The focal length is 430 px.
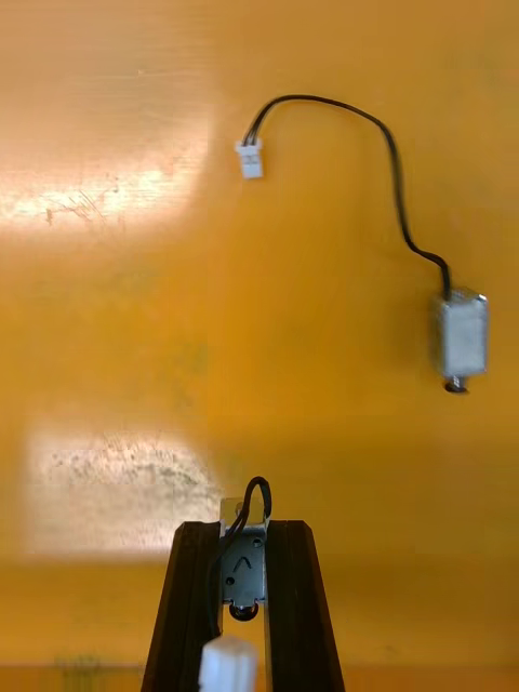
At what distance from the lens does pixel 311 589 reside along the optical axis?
0.09 m

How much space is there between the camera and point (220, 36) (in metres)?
0.10

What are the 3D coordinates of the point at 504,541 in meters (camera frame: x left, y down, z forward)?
(-0.086, 0.069, 0.141)

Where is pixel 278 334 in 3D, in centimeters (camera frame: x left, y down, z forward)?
(-0.8, 0.0, 11.9)

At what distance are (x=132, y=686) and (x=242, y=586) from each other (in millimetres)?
105

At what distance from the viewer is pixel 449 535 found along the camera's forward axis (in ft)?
0.46

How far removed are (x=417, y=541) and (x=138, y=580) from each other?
9.7cm

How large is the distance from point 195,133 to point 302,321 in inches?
2.17

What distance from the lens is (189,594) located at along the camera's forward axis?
0.278 feet

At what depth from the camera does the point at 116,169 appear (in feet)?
0.35

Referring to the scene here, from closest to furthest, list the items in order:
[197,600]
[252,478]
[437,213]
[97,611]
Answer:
[197,600] < [437,213] < [252,478] < [97,611]

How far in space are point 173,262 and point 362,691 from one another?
169 mm

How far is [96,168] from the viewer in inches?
4.15

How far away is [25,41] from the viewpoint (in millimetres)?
97

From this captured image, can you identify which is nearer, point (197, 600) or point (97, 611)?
point (197, 600)

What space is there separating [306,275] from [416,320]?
0.03m

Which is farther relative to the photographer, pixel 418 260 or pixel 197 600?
pixel 418 260

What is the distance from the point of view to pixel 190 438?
0.426ft

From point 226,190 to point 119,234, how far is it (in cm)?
3.0

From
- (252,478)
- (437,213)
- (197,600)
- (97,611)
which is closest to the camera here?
(197,600)

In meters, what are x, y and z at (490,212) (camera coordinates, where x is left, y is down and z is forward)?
(-0.062, -0.032, 0.108)

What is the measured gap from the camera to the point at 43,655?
0.528 ft

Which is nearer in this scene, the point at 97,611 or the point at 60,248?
the point at 60,248
